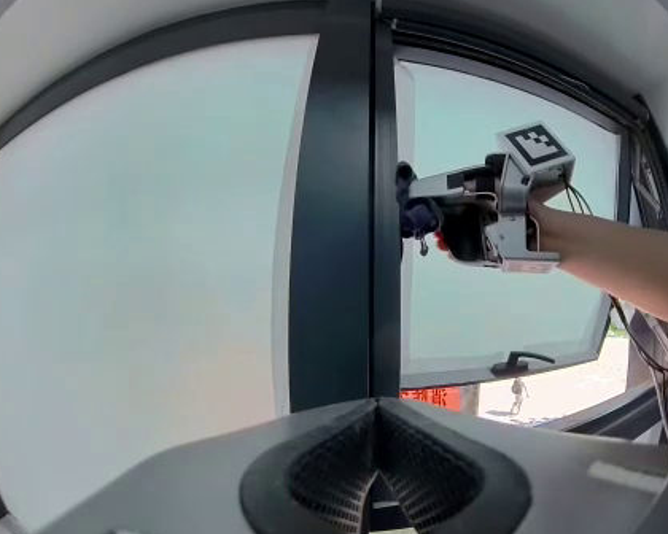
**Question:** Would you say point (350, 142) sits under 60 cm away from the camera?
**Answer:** yes

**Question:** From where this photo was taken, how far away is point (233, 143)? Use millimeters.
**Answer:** 428 mm.

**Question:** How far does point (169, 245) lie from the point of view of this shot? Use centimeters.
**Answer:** Around 42.7 cm.

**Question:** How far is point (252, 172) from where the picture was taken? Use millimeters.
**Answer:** Looks like 422 mm.

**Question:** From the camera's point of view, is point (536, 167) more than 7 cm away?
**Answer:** yes

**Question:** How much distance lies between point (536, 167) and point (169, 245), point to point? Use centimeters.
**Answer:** It comes to 56.5 cm.

